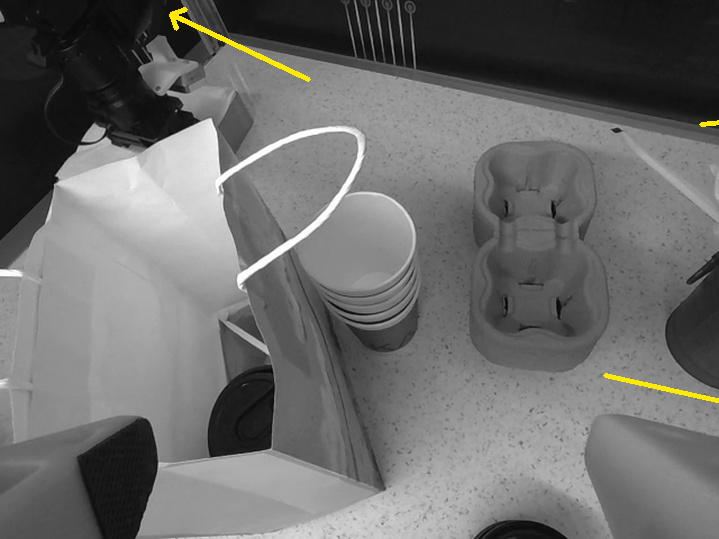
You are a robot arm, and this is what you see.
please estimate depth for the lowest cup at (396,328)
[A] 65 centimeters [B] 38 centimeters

[B] 38 centimeters

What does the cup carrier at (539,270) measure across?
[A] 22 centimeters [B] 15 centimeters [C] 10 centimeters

[C] 10 centimeters

